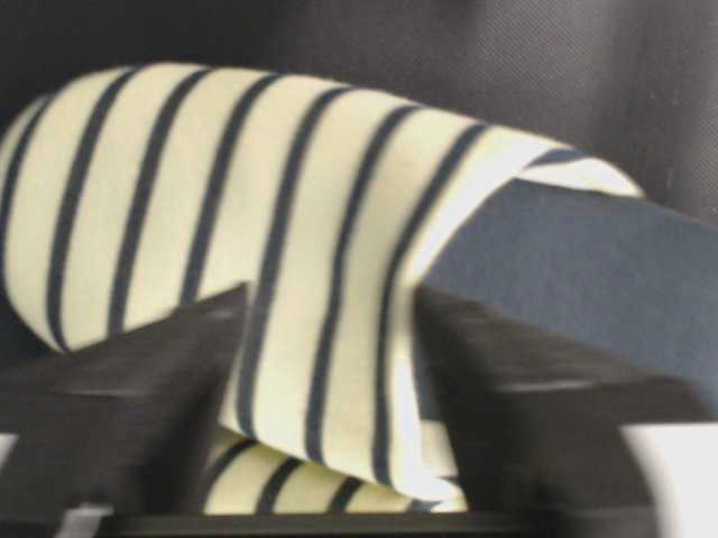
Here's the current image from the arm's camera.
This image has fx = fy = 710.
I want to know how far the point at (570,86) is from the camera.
208 millimeters

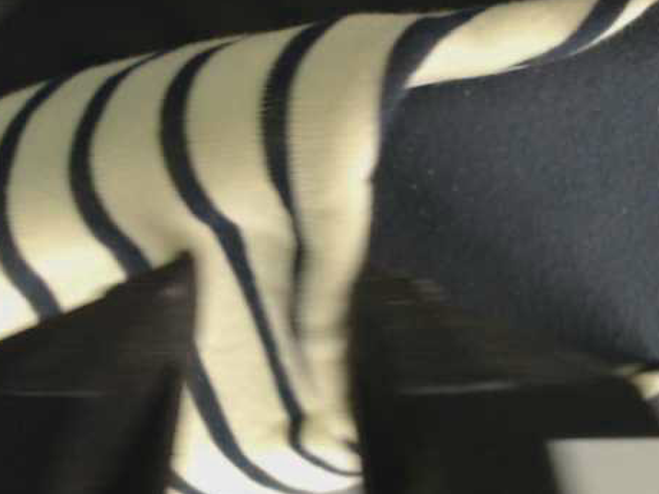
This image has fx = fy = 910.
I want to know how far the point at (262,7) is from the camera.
183 millimeters

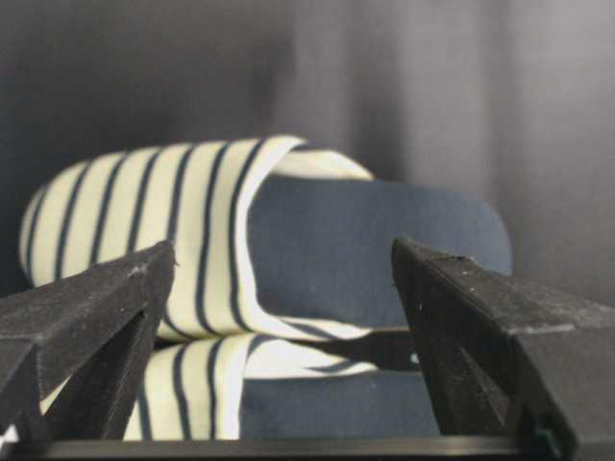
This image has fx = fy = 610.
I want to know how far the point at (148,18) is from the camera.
362 millimeters

